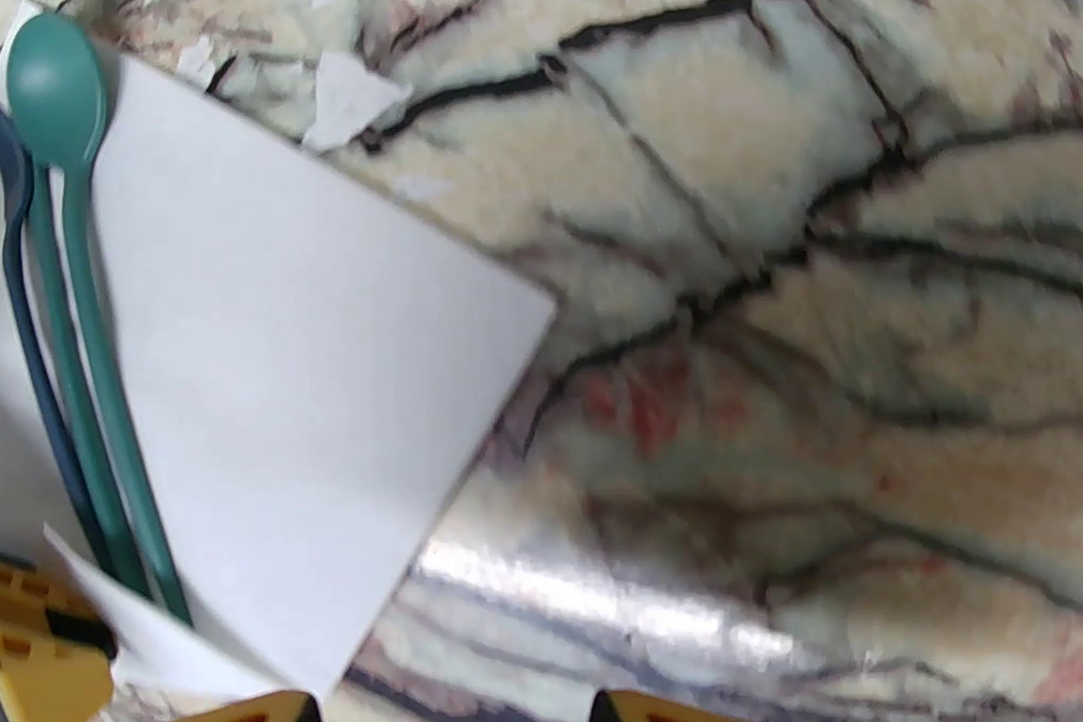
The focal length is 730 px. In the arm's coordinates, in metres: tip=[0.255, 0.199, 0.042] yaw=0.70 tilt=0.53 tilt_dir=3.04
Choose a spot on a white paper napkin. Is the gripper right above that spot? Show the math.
White paper napkin: pixel (271, 356)
Spot straight below the gripper: (561, 547)
Offset right in the picture ≈ -0.065 m
Offset up in the picture ≈ 0.034 m
Picture right, in the arm's axes = (cos(yaw), sin(yaw)) = (cos(0.70), sin(0.70)) = (0.765, 0.644)
Picture up, in the arm's axes = (-sin(yaw), cos(yaw)) = (-0.644, 0.765)
Move = offset right × picture right + offset up × picture up = -0.065 × (0.765, 0.644) + 0.034 × (-0.644, 0.765) = (-0.072, -0.016) m
Goal = tip + move = (0.255, 0.199) + (-0.072, -0.016) = (0.183, 0.183) m
Length of the move = √((-0.072)² + (-0.016)²) = 0.074 m
Lined up (within 0.02 m)? 0.074 ≥ 0.02, so no
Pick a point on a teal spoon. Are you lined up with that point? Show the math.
Teal spoon: pixel (58, 88)
Spot straight below the gripper: (561, 547)
Offset right in the picture ≈ -0.124 m
Offset up in the picture ≈ 0.099 m
Picture right, in the arm's axes = (cos(yaw), sin(yaw)) = (cos(0.70), sin(0.70)) = (0.765, 0.644)
Picture up, in the arm's axes = (-sin(yaw), cos(yaw)) = (-0.644, 0.765)
Move = offset right × picture right + offset up × picture up = -0.124 × (0.765, 0.644) + 0.099 × (-0.644, 0.765) = (-0.159, -0.004) m
Goal = tip + move = (0.255, 0.199) + (-0.159, -0.004) = (0.096, 0.195) m
Length of the move = √((-0.159)² + (-0.004)²) = 0.159 m
Lined up (within 0.02 m)? 0.159 ≥ 0.02, so no
